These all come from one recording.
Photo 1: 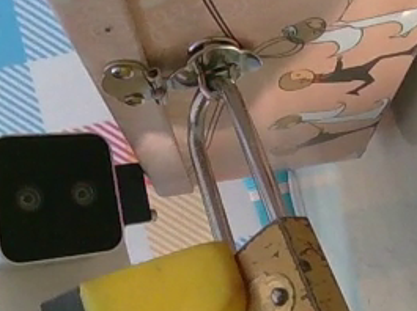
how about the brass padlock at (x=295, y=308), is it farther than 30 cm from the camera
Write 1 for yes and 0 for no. 0
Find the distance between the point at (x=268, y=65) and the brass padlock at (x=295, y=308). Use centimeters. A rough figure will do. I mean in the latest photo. 7 cm
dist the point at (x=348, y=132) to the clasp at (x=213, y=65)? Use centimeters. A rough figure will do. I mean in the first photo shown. 9 cm
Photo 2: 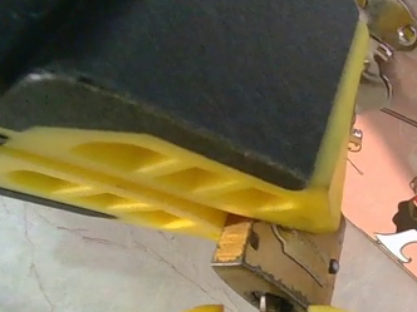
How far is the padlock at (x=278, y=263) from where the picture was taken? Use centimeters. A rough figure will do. 8 cm
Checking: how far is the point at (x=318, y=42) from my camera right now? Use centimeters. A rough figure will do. 7 cm
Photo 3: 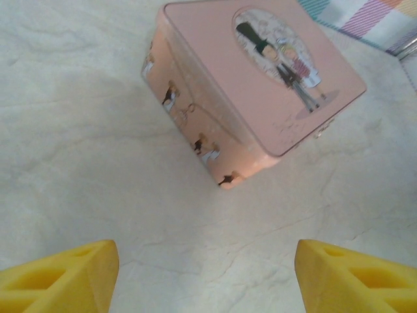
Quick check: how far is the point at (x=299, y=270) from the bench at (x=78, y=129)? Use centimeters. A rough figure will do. 22 cm
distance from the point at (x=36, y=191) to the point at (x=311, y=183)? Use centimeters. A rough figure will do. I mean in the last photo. 31 cm
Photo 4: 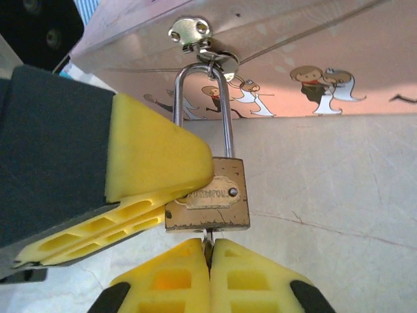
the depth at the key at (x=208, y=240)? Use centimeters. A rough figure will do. 9 cm
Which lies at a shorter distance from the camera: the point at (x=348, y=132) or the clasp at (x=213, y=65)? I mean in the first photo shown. the clasp at (x=213, y=65)
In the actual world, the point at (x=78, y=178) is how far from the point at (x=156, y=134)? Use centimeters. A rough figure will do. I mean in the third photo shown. 9 cm
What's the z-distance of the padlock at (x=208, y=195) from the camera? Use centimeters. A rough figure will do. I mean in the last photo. 9 cm
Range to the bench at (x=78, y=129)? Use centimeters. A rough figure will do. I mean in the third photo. 24 cm
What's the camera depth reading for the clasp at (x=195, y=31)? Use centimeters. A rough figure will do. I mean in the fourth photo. 11 cm
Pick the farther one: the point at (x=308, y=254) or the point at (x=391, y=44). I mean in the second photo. the point at (x=391, y=44)
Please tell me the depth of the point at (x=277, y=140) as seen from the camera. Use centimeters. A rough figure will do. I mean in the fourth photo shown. 15 cm
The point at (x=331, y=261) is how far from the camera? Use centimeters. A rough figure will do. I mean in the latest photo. 11 cm
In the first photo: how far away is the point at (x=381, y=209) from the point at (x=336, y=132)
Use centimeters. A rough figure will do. 8 cm
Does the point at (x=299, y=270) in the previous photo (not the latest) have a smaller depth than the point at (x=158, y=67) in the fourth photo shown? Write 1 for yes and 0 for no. 1
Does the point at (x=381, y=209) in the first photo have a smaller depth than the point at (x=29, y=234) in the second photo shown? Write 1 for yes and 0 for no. 0
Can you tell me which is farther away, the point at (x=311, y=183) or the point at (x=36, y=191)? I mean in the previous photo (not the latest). the point at (x=311, y=183)
